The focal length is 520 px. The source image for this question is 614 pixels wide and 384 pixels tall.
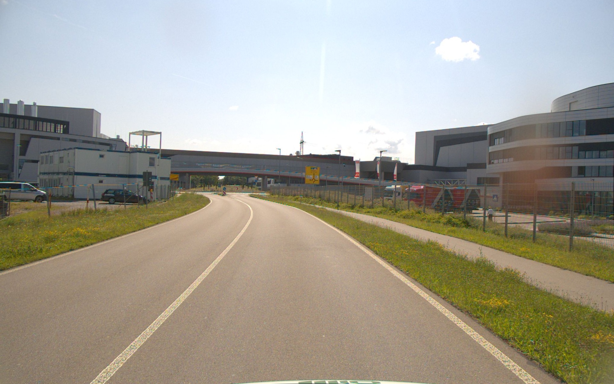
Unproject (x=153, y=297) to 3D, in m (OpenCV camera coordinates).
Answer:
(-2.27, 1.49, 7.40)

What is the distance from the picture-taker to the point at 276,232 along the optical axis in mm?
18347

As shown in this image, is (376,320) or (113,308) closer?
(376,320)

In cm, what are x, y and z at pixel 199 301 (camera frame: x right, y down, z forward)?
(-158, 149, 721)

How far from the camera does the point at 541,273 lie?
11075mm

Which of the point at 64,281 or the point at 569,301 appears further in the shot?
the point at 64,281

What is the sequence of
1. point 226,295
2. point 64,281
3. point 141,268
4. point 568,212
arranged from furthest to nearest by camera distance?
point 568,212 → point 141,268 → point 64,281 → point 226,295

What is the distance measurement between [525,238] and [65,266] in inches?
617

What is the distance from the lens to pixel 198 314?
6.46 meters

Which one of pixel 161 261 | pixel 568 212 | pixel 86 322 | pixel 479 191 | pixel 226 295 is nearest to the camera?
pixel 86 322

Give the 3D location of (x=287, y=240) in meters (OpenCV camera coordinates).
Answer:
(-0.74, 1.49, 15.76)

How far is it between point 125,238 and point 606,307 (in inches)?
507

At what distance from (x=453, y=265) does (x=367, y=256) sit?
215 cm

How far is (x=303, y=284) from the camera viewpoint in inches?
332

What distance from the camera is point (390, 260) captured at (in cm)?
1168

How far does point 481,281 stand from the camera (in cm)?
865

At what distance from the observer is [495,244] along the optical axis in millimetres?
16875

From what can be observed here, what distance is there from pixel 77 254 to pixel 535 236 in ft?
48.5

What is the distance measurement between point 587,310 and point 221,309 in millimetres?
4782

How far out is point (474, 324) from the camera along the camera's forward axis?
19.8 ft

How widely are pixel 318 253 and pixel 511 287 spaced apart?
5.21 m

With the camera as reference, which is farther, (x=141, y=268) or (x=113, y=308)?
(x=141, y=268)

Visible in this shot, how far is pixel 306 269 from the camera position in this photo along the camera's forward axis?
9.95 metres
